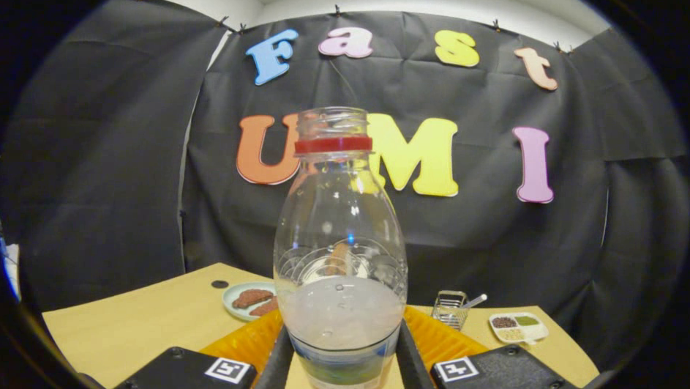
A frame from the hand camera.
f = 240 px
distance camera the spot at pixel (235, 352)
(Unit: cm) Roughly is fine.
About 7 cm.
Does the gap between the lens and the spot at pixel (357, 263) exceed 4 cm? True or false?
True.
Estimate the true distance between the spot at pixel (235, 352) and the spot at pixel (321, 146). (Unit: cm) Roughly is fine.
About 11 cm.
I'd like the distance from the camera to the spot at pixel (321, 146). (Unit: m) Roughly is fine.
About 0.09 m.
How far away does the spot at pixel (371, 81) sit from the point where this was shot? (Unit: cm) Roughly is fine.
About 83 cm.
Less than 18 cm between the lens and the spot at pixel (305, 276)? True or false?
True.
